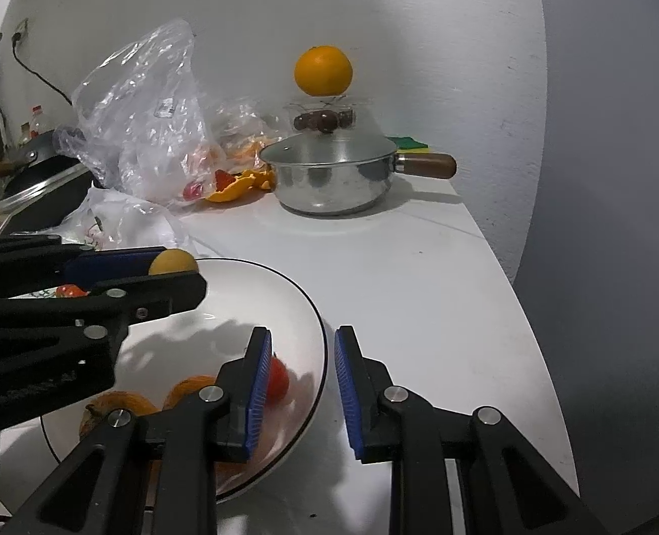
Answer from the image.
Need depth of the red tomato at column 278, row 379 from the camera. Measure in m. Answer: ~0.14 m
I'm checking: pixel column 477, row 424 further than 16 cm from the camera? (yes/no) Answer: No
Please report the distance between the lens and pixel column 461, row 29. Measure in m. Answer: ~0.42 m
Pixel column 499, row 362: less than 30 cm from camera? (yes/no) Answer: Yes
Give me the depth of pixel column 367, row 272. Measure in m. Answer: ~0.25 m
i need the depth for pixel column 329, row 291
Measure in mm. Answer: ~232 mm
